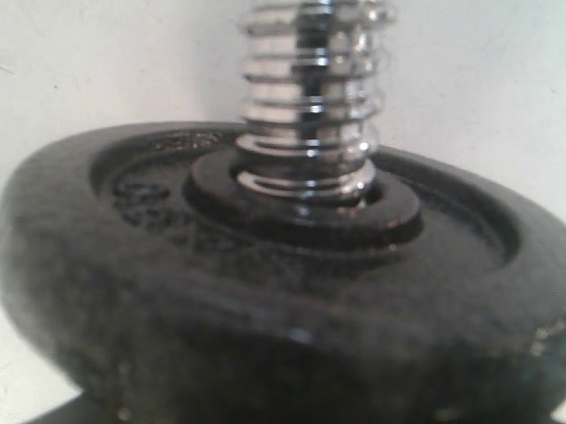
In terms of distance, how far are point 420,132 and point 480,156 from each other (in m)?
0.022

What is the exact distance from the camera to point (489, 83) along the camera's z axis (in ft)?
0.418

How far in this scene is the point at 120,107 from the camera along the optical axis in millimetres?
114

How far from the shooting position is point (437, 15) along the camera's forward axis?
11.9cm

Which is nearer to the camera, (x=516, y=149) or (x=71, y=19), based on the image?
(x=71, y=19)

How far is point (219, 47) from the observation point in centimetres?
11.4

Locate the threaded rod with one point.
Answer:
[309, 97]

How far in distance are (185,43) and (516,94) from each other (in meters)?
0.096

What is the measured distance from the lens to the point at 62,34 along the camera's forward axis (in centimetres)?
10.7

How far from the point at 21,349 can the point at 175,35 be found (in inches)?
4.35

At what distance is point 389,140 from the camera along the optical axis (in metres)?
0.129

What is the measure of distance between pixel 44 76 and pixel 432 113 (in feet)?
0.343

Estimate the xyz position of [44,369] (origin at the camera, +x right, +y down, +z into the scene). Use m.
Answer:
(-0.078, 0.059, 0.146)

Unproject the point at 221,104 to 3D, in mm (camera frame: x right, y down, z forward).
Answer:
(-16, -24, 119)

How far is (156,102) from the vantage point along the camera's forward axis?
4.53 inches

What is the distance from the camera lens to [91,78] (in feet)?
0.364
